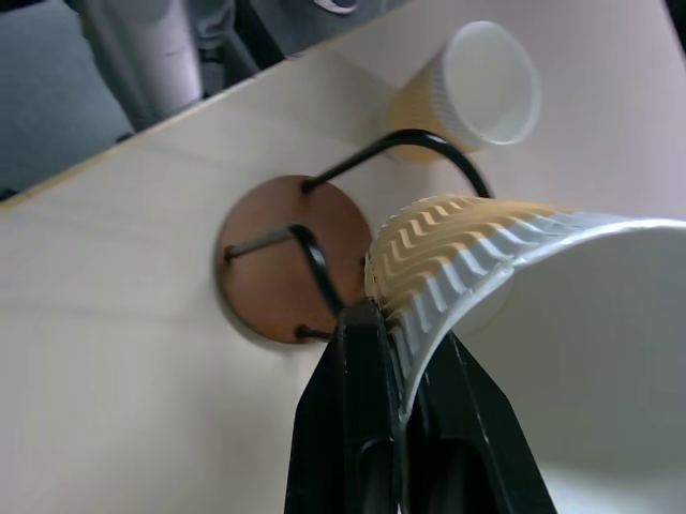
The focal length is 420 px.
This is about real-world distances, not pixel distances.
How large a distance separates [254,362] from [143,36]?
0.31m

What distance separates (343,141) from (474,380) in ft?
0.83

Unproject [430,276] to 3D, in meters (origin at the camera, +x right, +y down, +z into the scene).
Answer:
(0.015, 0.003, 0.071)

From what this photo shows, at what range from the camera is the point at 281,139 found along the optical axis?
0.27 metres

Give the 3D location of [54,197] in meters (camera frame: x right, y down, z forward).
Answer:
(-0.145, -0.031, 0.213)

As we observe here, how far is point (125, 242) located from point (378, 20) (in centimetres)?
24.4

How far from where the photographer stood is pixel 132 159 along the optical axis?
0.758 ft

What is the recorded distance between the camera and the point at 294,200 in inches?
10.58

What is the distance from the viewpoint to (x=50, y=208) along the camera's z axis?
212mm

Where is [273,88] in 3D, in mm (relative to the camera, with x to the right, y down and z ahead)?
(-42, -111, 274)

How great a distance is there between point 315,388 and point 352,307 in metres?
0.02

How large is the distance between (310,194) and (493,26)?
0.15 meters

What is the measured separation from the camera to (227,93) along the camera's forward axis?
0.26 m

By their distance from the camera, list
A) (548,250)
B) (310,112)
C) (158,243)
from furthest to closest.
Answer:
(310,112) → (158,243) → (548,250)

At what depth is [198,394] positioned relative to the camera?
0.24 metres

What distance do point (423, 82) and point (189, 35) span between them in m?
0.29

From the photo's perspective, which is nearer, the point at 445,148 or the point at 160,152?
the point at 445,148

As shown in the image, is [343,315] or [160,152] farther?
[160,152]

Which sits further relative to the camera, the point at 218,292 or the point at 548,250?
the point at 218,292

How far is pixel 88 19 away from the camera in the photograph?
0.36m

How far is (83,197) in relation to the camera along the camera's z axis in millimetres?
219

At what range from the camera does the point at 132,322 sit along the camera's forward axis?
22.4cm

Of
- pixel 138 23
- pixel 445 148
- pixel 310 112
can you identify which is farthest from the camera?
pixel 138 23
